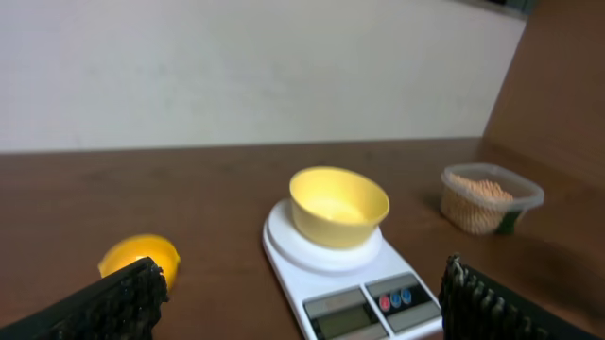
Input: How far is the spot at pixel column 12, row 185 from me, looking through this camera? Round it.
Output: Around 16 inches.
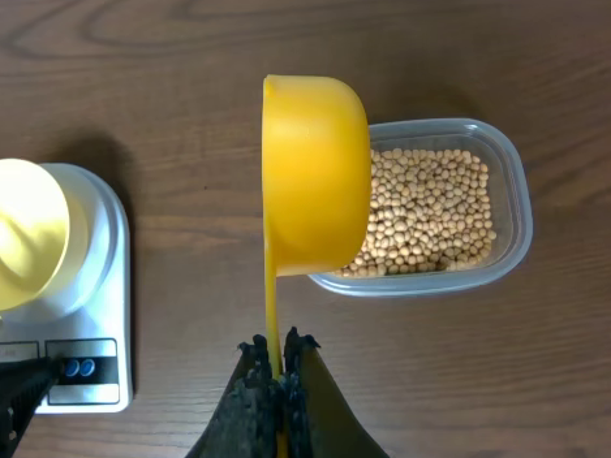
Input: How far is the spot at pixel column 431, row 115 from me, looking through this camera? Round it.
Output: Around 15 inches.
